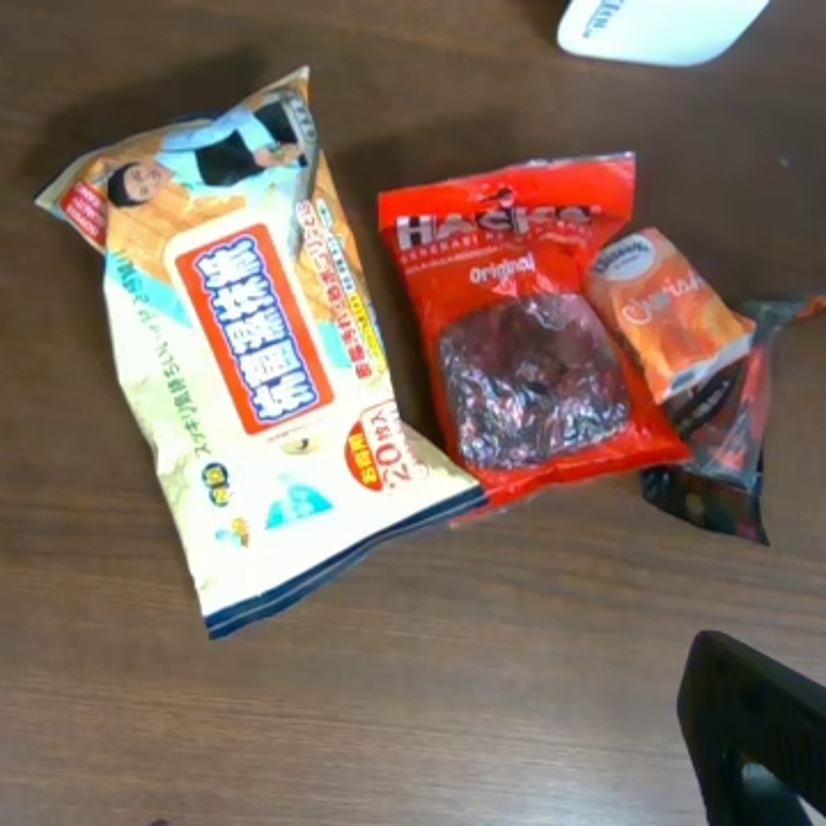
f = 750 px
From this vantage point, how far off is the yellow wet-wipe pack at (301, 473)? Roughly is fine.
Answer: 13 inches.
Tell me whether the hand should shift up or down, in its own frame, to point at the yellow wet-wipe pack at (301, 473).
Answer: Down.
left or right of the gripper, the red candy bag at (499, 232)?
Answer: Right.
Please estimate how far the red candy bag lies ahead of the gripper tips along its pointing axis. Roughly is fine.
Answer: 10 inches.
